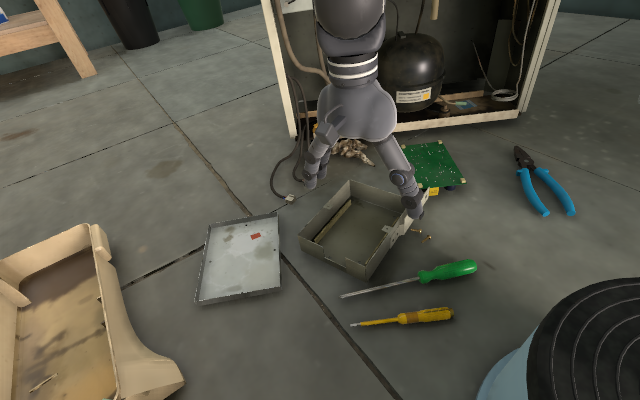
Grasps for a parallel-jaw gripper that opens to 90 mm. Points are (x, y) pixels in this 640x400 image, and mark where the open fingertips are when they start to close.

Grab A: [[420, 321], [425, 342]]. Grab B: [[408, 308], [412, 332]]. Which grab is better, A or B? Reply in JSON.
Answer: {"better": "B", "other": "finger_hits_object"}

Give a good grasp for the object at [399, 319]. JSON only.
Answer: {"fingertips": [[398, 310], [405, 333]]}

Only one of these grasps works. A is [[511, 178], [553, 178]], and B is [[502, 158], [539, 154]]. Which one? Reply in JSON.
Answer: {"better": "A", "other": "off_balance"}

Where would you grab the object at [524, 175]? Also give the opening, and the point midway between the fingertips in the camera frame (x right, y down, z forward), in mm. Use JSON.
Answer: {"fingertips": [[511, 182], [558, 180]], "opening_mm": 82, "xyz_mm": [406, -34, 613]}

